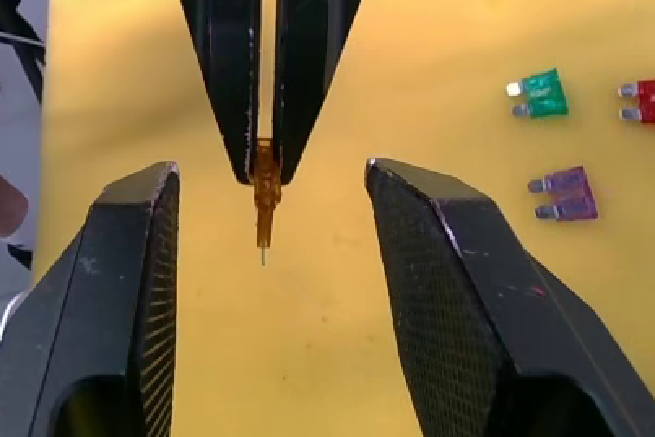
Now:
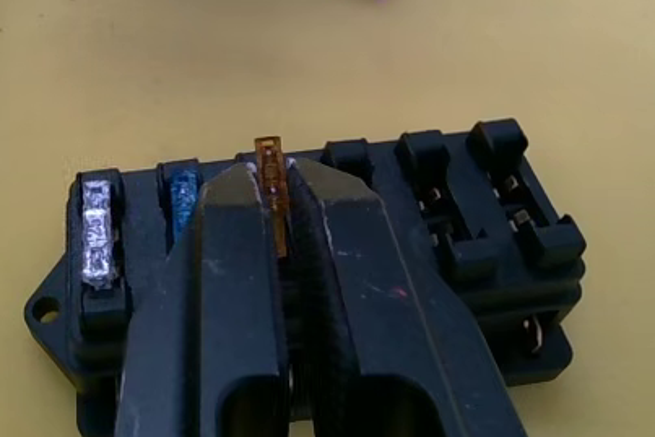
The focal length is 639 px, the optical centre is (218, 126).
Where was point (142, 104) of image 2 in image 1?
hidden
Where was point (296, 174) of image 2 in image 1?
on the gripper
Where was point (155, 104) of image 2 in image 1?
hidden
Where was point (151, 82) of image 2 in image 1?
hidden
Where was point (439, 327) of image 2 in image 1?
on the gripper
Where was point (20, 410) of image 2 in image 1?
out of view
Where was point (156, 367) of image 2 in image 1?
on the gripper
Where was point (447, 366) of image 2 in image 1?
on the gripper
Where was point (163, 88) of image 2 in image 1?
hidden
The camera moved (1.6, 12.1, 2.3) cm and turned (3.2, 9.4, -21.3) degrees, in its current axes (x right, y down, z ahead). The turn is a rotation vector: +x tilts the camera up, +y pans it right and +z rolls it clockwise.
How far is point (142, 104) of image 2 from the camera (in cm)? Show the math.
Match in image 1: hidden, so can't triangulate
Depth by eye ≈ 17.2 cm
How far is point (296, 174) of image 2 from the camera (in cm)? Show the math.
Match in image 1: it moves with the camera, so can't triangulate
Depth by eye ≈ 10.2 cm
